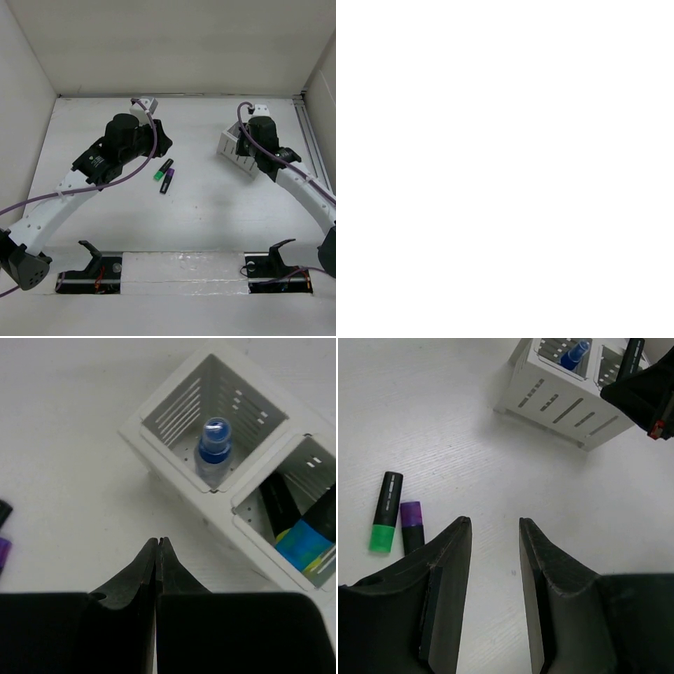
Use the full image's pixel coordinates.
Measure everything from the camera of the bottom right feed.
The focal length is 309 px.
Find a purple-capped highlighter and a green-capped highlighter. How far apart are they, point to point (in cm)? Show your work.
Purple-capped highlighter: pixel (412, 524), depth ≈ 39.6 cm
Green-capped highlighter: pixel (384, 511), depth ≈ 38.8 cm
Difference across the image ≈ 3.7 cm
Depth difference = 39.6 - 38.8 = 0.8 cm
Distance = √(difference across the image² + depth difference²) = √(3.7² + 0.8²) = 3.8 cm
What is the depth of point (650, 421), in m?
0.311
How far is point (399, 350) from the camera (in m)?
0.463
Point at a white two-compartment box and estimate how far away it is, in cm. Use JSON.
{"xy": [559, 399], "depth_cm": 43.8}
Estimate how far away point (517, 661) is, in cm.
42.0
